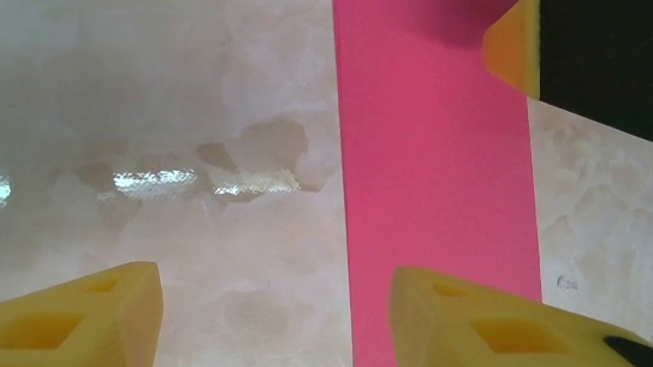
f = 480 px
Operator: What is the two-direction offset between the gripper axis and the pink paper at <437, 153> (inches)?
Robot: 2.6 inches to the right, 1.0 inches down
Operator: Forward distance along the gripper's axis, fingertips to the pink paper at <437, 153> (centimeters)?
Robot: 9.6 centimeters
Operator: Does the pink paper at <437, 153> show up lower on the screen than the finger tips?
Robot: no
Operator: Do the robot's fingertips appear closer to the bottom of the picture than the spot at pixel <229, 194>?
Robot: yes
